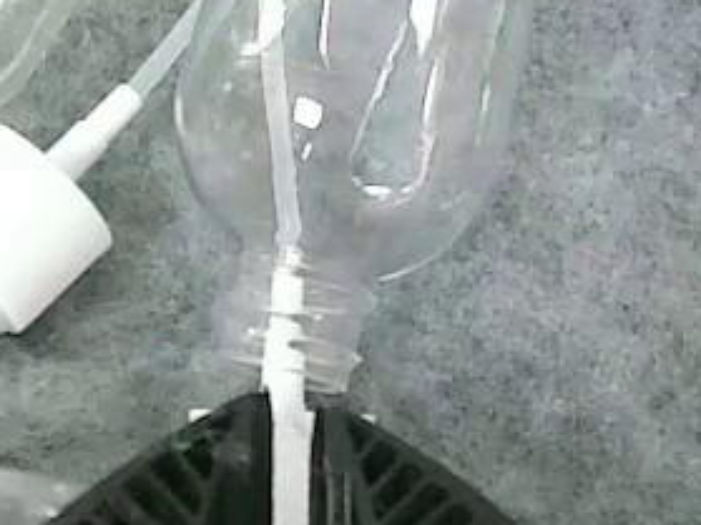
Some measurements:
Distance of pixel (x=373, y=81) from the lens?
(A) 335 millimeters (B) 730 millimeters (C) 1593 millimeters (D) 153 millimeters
(D)
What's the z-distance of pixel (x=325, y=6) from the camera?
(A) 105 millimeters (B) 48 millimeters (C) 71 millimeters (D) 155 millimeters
(D)
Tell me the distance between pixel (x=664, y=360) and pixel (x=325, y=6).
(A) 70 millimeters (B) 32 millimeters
(A)
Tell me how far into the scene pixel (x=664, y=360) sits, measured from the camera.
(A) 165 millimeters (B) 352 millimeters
(A)
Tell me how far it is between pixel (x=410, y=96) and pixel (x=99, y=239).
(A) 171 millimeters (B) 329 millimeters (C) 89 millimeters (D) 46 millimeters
(D)
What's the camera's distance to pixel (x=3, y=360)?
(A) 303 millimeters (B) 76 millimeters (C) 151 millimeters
(C)
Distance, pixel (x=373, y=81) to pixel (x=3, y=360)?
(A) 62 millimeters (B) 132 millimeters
(A)
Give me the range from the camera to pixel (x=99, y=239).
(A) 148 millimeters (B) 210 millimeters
(A)
